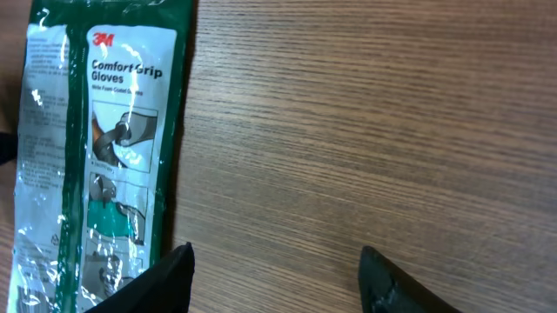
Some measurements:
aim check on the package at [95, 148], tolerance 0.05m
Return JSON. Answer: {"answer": false}
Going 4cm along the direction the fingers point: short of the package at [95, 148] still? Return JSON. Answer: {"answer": true}
